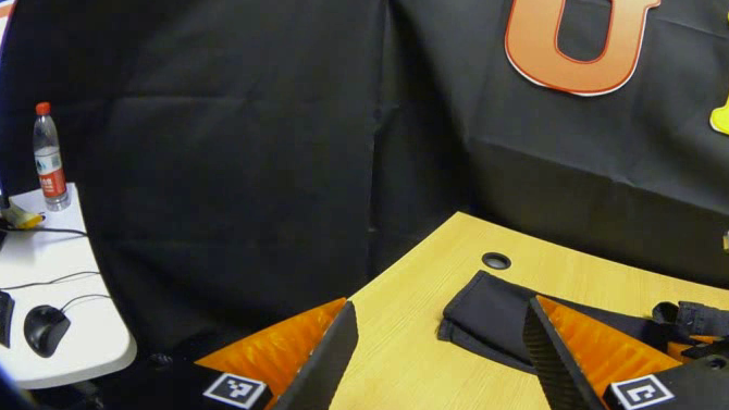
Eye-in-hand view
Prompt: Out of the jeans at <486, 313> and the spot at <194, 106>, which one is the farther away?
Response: spot at <194, 106>

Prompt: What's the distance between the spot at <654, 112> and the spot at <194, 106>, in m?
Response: 0.863

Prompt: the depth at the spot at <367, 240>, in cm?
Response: 87.9

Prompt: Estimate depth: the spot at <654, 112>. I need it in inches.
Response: 16.7

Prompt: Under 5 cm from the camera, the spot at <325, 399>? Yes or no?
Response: no

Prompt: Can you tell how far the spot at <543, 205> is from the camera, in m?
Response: 0.607

